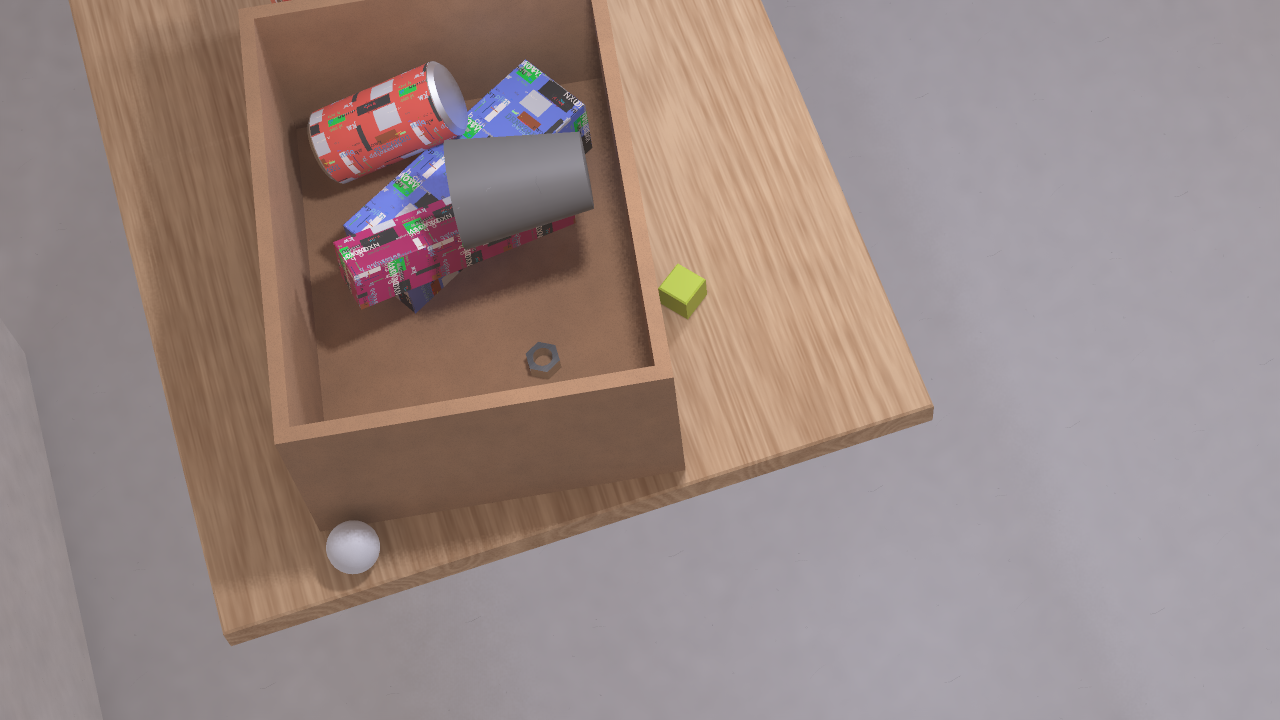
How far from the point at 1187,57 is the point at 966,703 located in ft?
3.205

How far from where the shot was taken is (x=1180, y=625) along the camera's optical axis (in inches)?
105.34

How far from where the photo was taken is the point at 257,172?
5.763 ft

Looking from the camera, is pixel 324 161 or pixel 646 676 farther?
pixel 646 676

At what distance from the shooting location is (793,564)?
2746 millimetres

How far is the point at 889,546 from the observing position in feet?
9.015

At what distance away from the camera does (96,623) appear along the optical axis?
9.110 ft

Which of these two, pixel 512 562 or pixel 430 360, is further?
pixel 512 562

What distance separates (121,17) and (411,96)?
37.4 cm

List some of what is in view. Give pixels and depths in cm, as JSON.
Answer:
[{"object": "cup", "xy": [515, 183], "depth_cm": 171.4}, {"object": "ball", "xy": [353, 547], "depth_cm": 174.7}]

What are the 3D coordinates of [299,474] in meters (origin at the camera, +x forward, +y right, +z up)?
(1.700, -0.260, -0.088)

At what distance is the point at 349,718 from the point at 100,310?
26.93 inches

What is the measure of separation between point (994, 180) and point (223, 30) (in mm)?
1272

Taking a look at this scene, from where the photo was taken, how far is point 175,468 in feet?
9.402

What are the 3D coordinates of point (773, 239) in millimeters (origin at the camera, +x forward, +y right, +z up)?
(1891, 114, 102)

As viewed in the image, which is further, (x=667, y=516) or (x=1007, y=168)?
(x=1007, y=168)

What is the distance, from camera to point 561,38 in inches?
75.31

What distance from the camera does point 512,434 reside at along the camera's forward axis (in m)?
1.694
